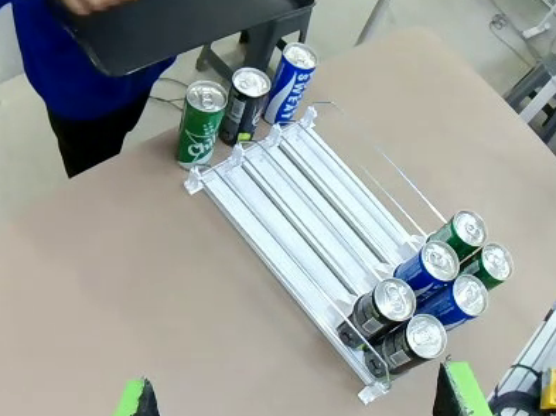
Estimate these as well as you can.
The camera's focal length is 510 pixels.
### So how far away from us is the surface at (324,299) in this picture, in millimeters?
661 mm, roughly.

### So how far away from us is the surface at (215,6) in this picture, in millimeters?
743 mm, roughly.

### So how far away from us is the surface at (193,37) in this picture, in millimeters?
702 mm, roughly.

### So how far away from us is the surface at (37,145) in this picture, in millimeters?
1646 mm, roughly.

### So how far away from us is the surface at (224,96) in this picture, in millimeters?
626 mm, roughly.

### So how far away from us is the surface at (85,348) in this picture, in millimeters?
551 mm, roughly.

